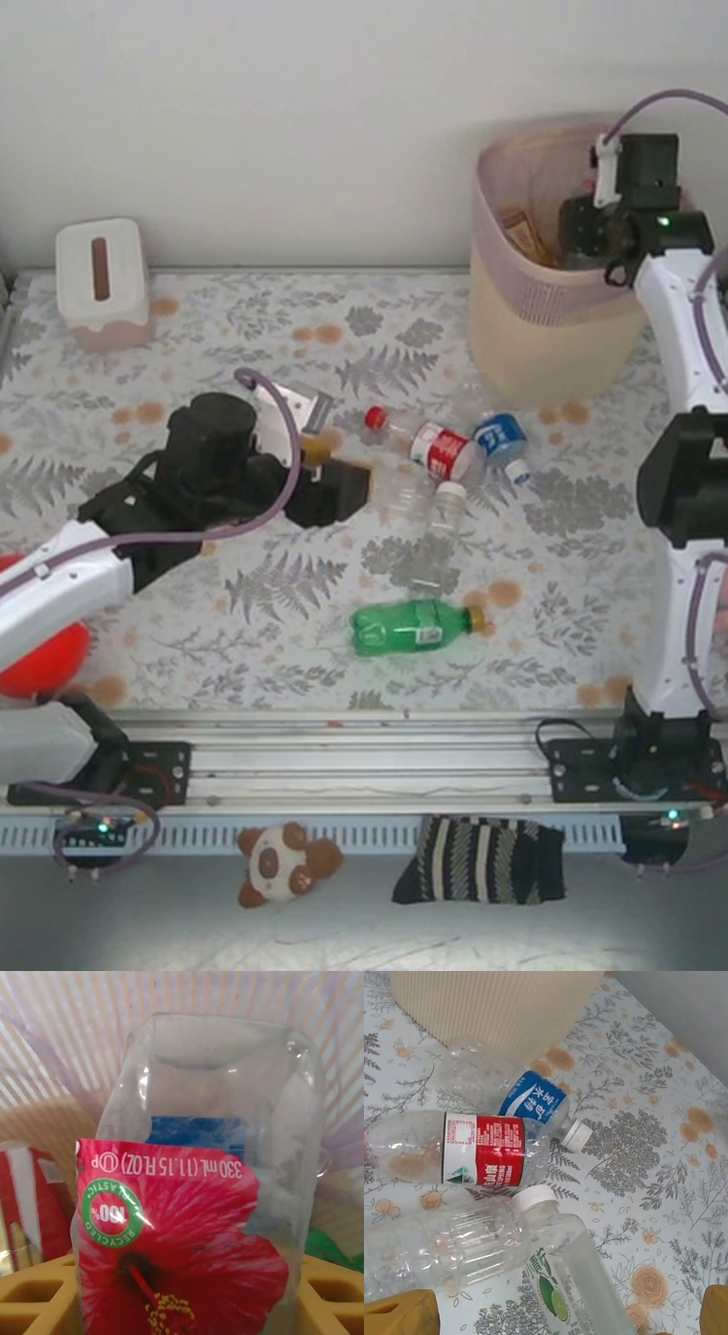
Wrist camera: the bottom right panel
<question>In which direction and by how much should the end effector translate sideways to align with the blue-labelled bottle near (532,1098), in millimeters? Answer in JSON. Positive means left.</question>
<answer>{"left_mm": 33}</answer>
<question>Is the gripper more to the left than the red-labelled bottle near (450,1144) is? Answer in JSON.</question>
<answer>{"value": false}</answer>
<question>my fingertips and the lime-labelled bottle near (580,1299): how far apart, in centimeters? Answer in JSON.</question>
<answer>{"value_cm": 20.1}</answer>
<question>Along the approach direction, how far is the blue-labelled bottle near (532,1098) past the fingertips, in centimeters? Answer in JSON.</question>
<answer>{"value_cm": 28.6}</answer>
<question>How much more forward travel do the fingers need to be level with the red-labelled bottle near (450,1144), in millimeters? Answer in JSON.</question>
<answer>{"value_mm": 210}</answer>
